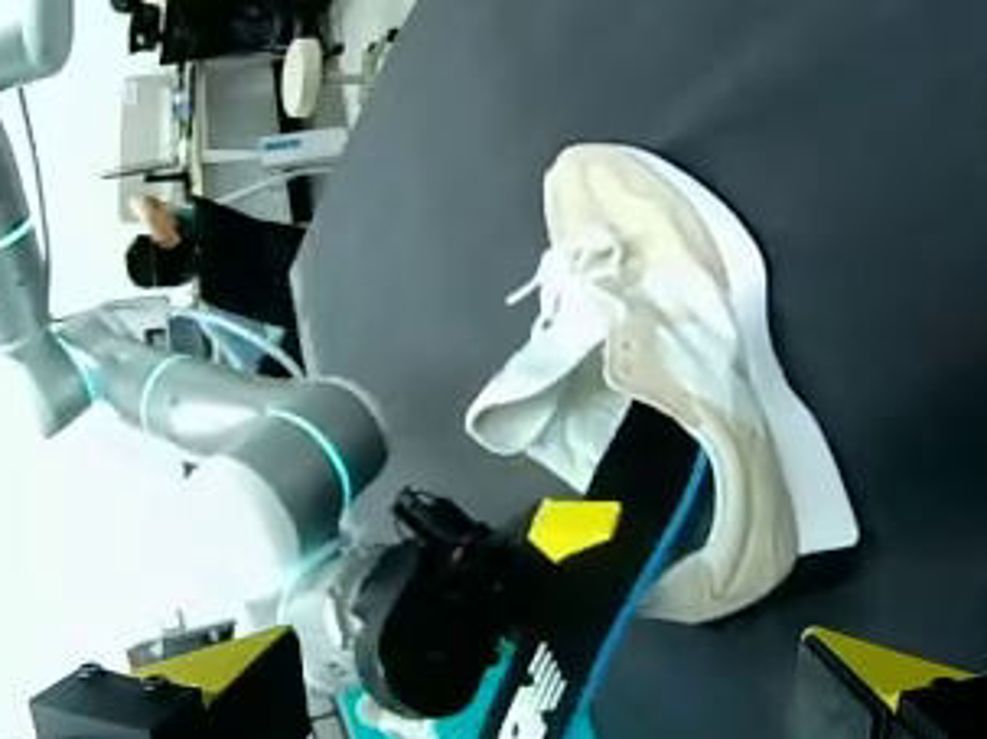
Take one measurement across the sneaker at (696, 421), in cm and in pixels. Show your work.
Real span ≈ 20.5 cm
Edge pixels: (542, 264), (823, 550)
Apparent span = sqrt((823 - 542)^2 + (550 - 264)^2) = 401 px
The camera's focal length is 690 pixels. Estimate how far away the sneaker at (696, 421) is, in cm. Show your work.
Distance from the camera = focal length * real span / apparent span = 690 * 20.5 / 401 = 35.3 cm
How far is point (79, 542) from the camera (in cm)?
255.7
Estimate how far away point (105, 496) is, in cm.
268.4
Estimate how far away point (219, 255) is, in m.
2.123
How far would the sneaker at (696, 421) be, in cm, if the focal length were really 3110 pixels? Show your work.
Distance from the camera = focal length * real span / apparent span = 3110 * 20.5 / 401 = 159.0 cm
